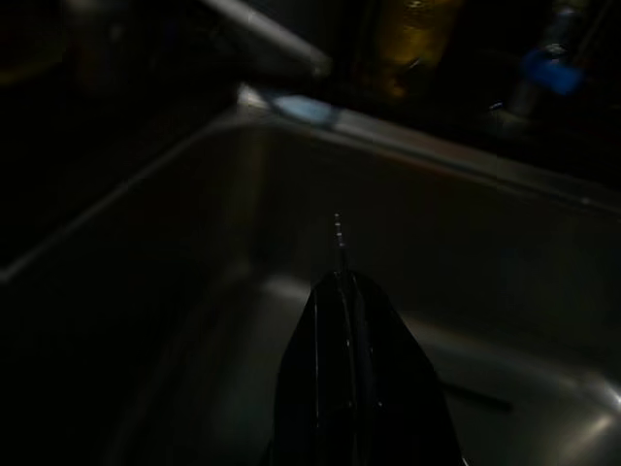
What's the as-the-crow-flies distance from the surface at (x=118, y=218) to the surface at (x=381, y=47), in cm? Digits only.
29.2
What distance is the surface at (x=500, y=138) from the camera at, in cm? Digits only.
34.7
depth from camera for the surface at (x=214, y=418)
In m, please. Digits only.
0.321
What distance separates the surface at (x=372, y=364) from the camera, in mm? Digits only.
72
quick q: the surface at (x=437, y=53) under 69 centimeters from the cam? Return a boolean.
true
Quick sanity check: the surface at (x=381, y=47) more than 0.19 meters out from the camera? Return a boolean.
true
